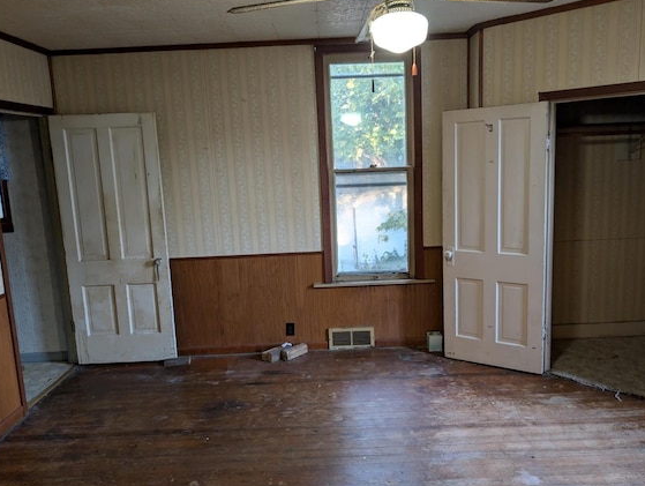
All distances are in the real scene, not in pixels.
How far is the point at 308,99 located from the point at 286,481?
9.60 feet

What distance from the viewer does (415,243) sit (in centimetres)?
424

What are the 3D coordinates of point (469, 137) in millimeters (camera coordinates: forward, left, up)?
(3744, -1128, 806)

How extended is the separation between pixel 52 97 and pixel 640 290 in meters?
5.37

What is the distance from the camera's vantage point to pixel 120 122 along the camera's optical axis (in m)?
4.02

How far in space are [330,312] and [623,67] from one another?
2.86 m

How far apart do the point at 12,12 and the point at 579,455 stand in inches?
166

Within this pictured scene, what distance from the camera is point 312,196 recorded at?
4.26 meters

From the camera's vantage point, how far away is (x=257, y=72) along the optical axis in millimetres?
4131

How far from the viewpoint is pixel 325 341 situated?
14.4 feet

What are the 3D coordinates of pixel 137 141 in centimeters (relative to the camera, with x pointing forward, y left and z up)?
(404, 149, 82)

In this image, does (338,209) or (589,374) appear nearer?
(589,374)

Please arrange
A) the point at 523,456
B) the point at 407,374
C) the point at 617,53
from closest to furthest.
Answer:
the point at 523,456 → the point at 617,53 → the point at 407,374

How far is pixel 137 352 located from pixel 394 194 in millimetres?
2603

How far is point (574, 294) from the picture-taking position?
4.38 m

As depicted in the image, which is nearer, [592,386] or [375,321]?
[592,386]

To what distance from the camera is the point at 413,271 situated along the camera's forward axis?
430 cm

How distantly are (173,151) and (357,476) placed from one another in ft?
9.81

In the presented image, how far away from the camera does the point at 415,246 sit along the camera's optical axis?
424 centimetres

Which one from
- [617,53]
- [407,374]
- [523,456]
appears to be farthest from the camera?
[407,374]

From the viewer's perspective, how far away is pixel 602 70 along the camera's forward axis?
3.21 meters

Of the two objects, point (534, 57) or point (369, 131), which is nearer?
point (534, 57)

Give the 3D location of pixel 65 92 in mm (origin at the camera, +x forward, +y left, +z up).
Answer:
(4200, 2153, 1256)
